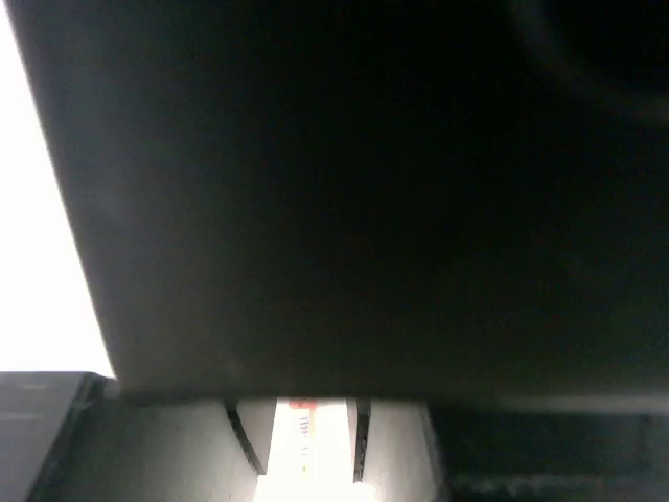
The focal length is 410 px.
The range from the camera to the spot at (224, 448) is 7.4 centimeters.
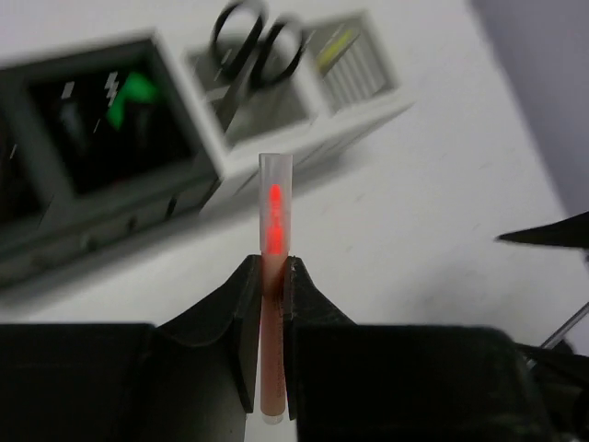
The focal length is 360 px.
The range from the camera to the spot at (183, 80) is 24.2 centimeters.
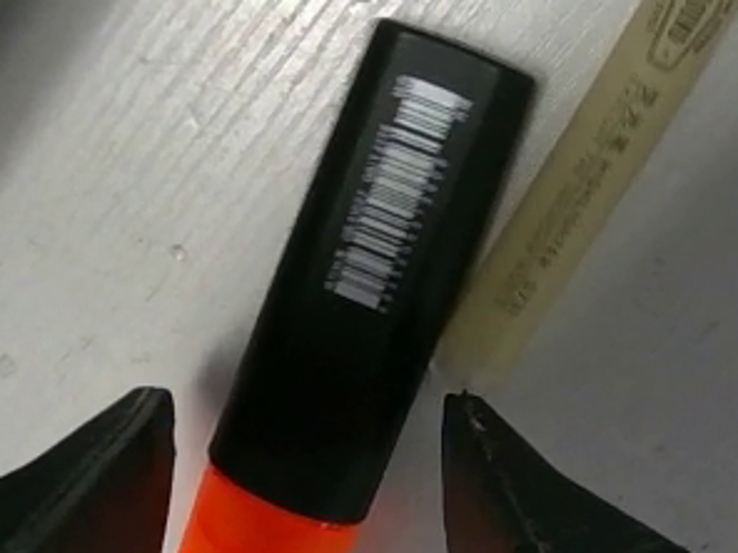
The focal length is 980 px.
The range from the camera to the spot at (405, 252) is 13.8 centimeters.
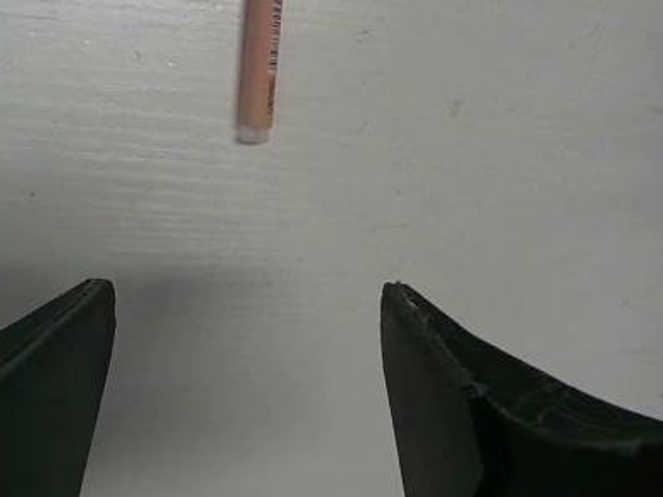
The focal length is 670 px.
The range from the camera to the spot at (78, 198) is 21.6 centimeters.
